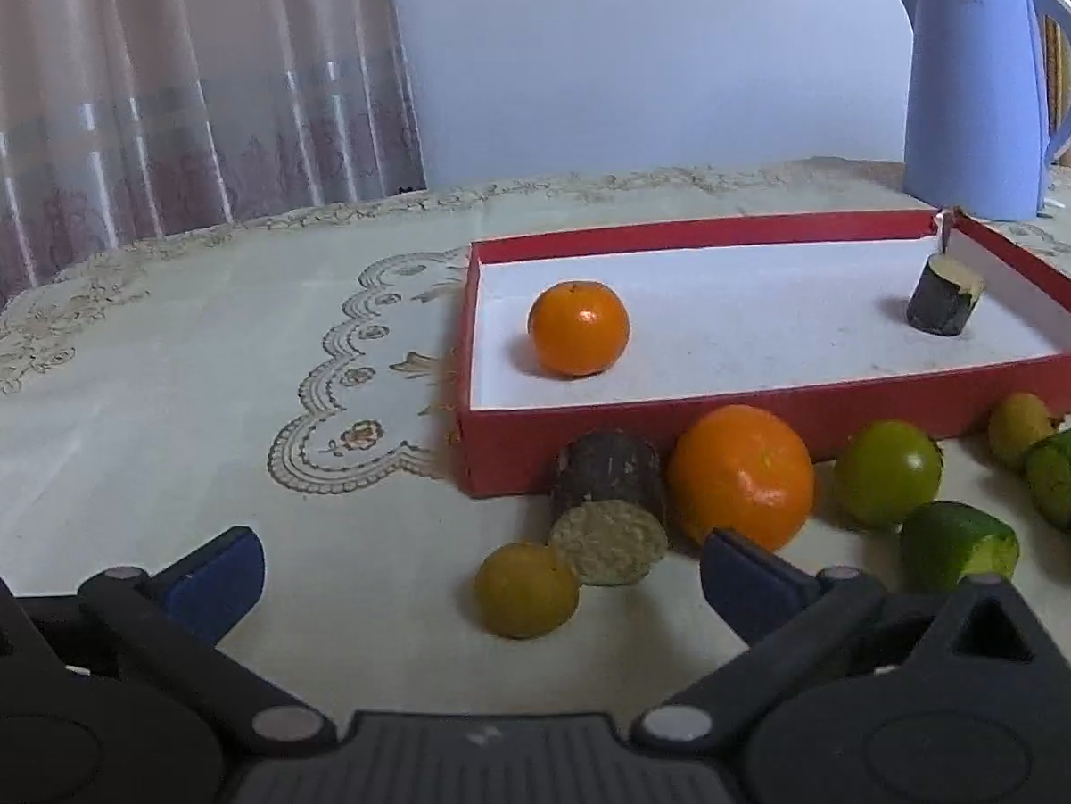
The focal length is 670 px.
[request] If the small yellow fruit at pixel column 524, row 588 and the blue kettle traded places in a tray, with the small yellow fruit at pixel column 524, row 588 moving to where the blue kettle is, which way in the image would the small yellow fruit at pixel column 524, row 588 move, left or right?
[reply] Right
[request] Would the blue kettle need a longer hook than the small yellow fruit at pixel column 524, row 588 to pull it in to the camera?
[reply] Yes
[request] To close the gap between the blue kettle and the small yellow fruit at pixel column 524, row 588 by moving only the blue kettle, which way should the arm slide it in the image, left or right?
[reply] Left
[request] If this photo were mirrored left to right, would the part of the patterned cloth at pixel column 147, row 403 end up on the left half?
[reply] No
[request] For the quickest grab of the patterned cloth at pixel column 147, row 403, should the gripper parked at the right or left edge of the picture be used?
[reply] Left
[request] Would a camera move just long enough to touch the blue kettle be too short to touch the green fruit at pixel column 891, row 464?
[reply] No
